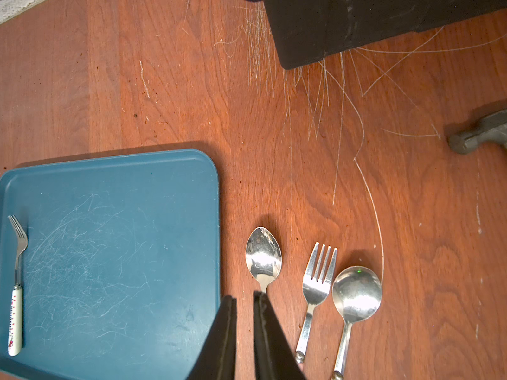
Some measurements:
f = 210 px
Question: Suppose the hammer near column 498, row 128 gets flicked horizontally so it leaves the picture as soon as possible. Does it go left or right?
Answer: right

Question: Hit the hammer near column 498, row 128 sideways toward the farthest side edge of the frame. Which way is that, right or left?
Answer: left

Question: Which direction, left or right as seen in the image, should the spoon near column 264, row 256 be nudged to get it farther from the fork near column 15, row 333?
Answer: right

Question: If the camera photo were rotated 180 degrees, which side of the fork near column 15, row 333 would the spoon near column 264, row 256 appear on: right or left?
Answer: left

